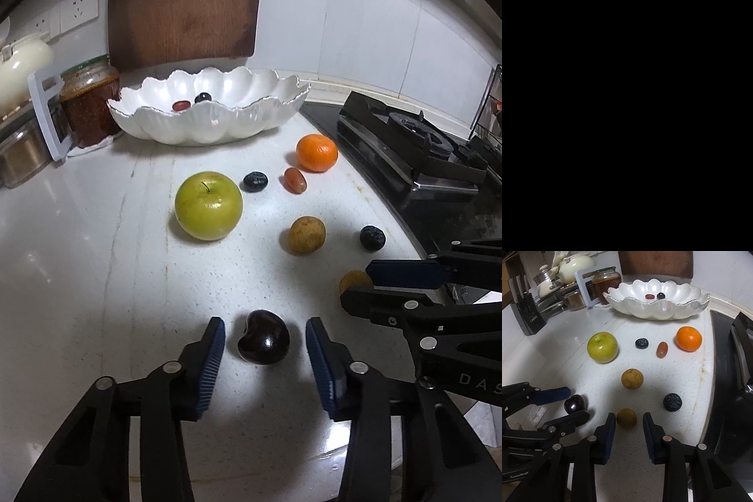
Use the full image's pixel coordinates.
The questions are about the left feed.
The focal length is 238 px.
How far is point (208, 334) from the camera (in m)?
0.101
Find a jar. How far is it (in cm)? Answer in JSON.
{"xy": [90, 104], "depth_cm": 21.1}
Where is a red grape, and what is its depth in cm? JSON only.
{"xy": [294, 180], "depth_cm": 20.8}
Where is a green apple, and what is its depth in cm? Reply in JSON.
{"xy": [208, 205], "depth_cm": 14.3}
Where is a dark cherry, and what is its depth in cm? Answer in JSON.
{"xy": [263, 338], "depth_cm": 11.3}
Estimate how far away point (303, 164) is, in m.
0.232
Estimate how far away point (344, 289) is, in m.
0.142
